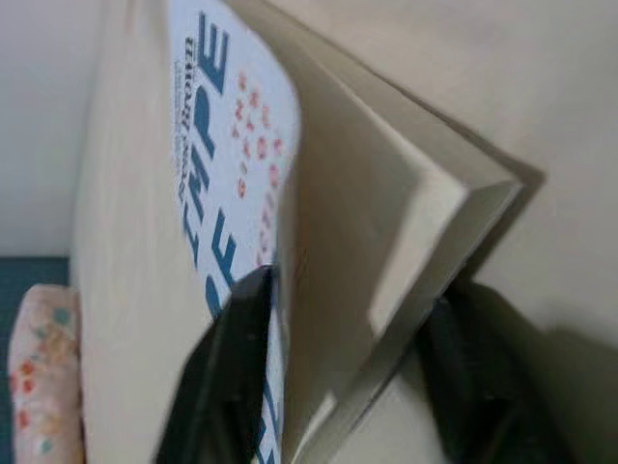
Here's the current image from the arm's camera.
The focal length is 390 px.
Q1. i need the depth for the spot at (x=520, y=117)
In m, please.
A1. From where the picture was taken, the spot at (x=520, y=117) is about 0.079 meters away.

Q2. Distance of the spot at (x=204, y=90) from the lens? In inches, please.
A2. Relative to the camera, the spot at (x=204, y=90) sits at a depth of 6.5 inches.

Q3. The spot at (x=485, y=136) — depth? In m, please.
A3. From the viewpoint of this photo, the spot at (x=485, y=136) is 0.085 meters away.

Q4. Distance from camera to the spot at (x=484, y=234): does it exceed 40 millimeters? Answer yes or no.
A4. Yes.

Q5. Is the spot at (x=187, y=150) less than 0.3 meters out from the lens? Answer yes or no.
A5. Yes.

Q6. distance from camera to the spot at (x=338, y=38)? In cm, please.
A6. Seen from the camera, the spot at (x=338, y=38) lies at a depth of 12.8 centimeters.

